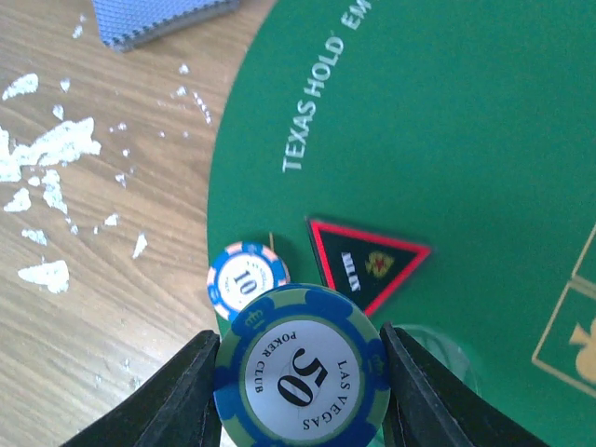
viewer distance to the mat at pixel (484, 121) (centimeters) ... 20
distant one of point (239, 250), point (155, 143) ... point (155, 143)
point (202, 284) z distance from camera (centimeters) ... 20
point (428, 432) depth value (centimeters) ... 6
more distant of point (361, 214) / point (129, 66) ... point (129, 66)
point (428, 432) to the mat at pixel (484, 121) straight line (centimeters) ... 18
point (418, 302) distance from lens (centimeters) ... 18
